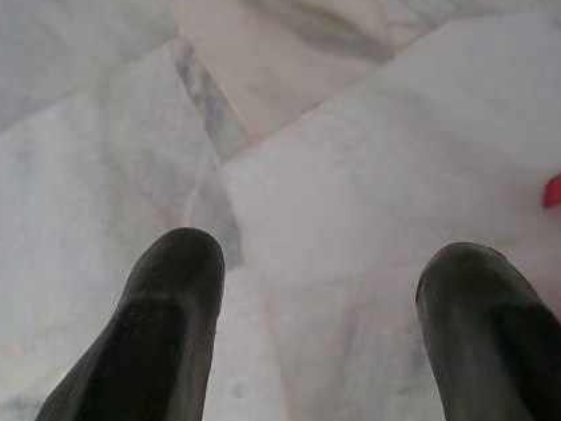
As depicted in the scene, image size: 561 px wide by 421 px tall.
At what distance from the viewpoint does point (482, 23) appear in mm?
777

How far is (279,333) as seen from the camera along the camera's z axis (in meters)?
0.65

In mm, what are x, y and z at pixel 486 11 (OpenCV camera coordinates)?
(290, -279, 784)

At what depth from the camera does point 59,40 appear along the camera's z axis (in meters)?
0.80

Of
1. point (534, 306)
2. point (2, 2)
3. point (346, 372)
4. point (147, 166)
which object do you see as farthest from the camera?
point (2, 2)

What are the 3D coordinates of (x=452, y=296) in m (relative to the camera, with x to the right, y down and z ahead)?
(0.028, 0.014, 0.088)

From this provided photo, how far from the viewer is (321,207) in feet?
2.29

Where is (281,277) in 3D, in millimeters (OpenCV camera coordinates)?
(1, 84, 673)

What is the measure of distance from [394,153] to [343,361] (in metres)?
0.28

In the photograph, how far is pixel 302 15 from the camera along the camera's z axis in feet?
2.58

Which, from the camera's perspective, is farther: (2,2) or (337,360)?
(2,2)

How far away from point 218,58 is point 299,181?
214 mm

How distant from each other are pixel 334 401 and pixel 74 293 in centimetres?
35.1

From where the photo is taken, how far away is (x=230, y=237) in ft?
2.27

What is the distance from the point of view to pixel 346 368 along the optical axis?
63.6 cm

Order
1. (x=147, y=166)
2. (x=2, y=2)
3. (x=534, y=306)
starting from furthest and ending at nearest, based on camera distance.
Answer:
(x=2, y=2), (x=147, y=166), (x=534, y=306)

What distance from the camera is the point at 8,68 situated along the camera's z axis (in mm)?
796

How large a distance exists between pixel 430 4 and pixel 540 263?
0.39 meters

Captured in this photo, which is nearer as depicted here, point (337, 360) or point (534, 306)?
point (534, 306)

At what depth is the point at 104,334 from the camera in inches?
2.73

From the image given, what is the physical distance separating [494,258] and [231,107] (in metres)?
0.68

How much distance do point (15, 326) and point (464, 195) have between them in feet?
1.94

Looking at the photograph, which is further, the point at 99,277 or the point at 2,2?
the point at 2,2
